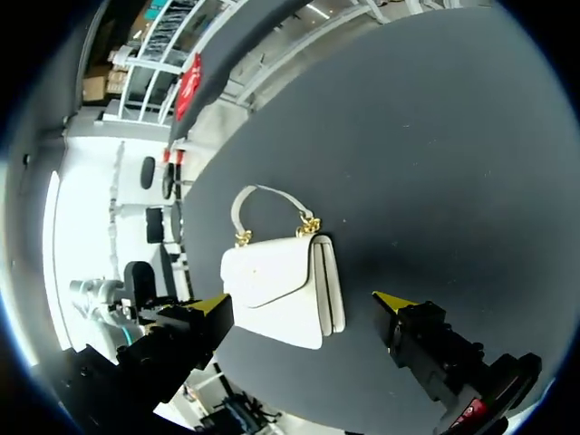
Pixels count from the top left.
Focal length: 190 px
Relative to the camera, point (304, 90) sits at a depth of 26.2 centimeters.
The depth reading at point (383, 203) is 19.6 centimeters.
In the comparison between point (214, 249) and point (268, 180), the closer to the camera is point (268, 180).
